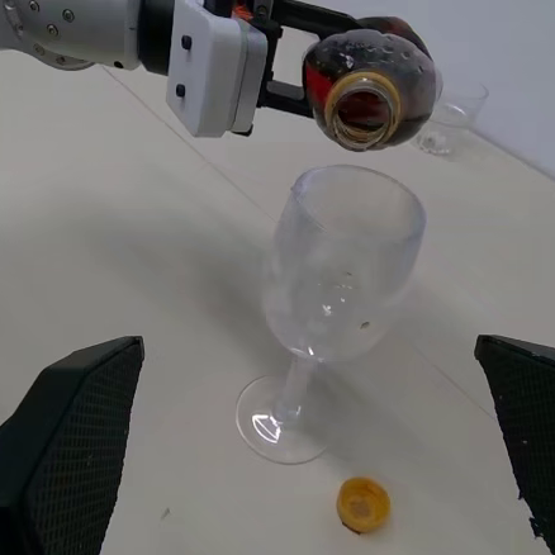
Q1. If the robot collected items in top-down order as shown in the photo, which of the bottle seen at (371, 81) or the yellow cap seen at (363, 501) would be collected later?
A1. the yellow cap

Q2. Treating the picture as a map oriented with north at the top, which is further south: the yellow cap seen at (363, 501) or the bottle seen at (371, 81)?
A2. the yellow cap

